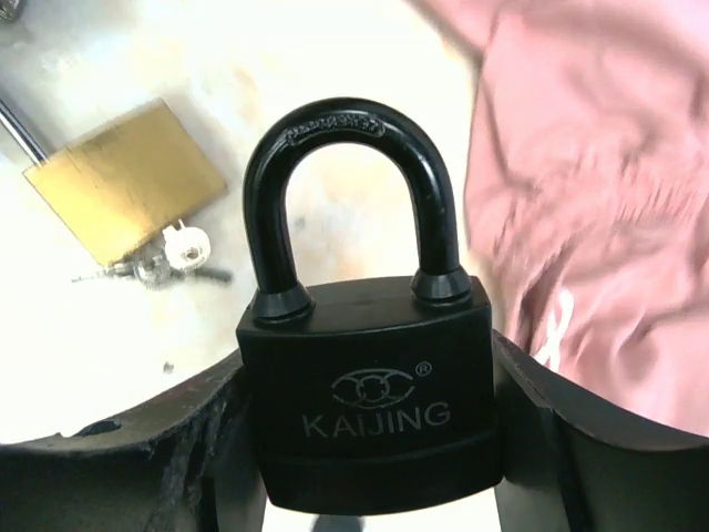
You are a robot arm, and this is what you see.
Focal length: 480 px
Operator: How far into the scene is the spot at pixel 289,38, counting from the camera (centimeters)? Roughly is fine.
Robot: 27 cm
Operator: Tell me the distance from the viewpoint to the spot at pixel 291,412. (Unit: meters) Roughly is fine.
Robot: 0.10 m
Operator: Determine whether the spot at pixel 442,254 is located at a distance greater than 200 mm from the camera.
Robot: No
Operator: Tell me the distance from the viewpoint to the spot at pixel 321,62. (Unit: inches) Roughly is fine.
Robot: 11 in
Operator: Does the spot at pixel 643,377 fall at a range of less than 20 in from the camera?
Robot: Yes
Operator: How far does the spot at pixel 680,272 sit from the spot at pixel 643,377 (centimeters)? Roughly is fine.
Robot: 10 cm
